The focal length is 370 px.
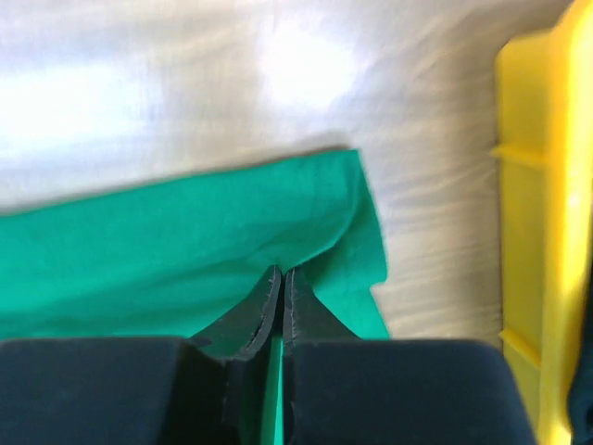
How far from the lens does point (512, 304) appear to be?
225 mm

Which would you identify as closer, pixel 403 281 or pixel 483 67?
pixel 483 67

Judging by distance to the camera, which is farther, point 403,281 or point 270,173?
point 403,281

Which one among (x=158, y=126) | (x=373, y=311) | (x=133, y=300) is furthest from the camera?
(x=373, y=311)

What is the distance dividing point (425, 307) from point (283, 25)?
0.18 m

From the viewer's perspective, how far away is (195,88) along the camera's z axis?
0.534ft

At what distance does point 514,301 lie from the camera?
22.2 cm

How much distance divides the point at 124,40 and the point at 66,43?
0.02 meters

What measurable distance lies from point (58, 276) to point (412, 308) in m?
0.20

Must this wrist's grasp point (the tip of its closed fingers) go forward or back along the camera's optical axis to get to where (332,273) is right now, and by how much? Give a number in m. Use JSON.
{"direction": "forward", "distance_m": 0.052}

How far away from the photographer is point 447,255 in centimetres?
22.2

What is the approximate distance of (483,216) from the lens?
216 mm

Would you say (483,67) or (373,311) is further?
(373,311)

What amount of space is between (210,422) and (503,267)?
22.9 cm

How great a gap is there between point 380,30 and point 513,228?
128 millimetres

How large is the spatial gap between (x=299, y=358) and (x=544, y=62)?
17.3 cm

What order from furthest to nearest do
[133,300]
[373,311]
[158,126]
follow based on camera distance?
[373,311]
[133,300]
[158,126]

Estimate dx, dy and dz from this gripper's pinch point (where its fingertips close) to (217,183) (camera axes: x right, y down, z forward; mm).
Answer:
(-34, -40, 30)

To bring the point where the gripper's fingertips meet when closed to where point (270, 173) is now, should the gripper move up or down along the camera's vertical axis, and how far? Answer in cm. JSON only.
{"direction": "up", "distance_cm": 4.5}

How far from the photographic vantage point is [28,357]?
33 mm

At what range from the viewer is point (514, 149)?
17.9 centimetres

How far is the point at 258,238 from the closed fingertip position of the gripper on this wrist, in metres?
0.05

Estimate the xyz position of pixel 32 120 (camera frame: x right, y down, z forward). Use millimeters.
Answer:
(-114, -45, 156)

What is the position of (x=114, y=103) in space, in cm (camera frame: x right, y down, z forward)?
(-8.0, -5.3, 15.9)

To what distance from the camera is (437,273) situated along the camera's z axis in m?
0.23

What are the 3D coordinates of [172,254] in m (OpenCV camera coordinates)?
(-0.064, 0.015, 0.185)

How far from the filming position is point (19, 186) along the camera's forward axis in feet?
0.54
